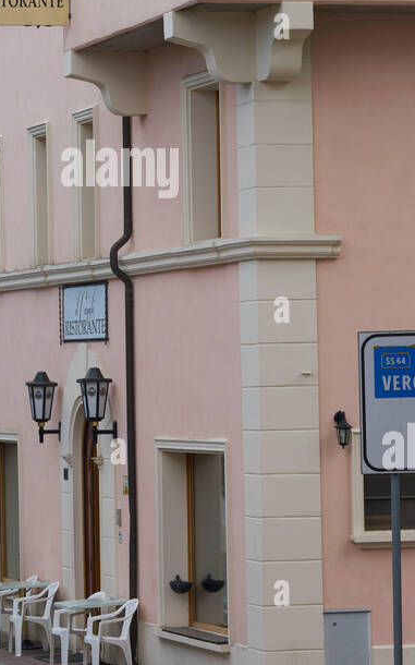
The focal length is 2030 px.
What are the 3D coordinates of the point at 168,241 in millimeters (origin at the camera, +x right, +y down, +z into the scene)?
(-374, -869, 19374)

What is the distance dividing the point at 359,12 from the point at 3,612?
9.40 meters

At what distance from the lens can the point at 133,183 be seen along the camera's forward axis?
20.2 m

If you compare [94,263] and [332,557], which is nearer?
[332,557]

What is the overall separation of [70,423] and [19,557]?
293 centimetres

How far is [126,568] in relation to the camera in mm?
20222

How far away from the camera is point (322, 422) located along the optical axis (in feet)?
57.6

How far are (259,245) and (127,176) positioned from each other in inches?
130

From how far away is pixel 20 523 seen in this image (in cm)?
2388

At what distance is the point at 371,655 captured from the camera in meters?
17.5

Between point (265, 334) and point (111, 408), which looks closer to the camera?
point (265, 334)

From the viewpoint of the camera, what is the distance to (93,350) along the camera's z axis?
21.4m

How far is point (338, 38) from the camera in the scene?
17.7m

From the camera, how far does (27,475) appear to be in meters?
23.5

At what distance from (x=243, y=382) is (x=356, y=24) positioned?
10.8ft

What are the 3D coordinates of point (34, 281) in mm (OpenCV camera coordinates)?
(-1963, -572, 22940)

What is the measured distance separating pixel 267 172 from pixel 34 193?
6.40 meters

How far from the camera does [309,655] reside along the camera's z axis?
17276mm

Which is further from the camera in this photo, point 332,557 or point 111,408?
point 111,408

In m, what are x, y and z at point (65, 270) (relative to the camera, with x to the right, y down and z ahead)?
(-1.53, -0.66, 21.87)

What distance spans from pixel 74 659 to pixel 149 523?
97.2 inches
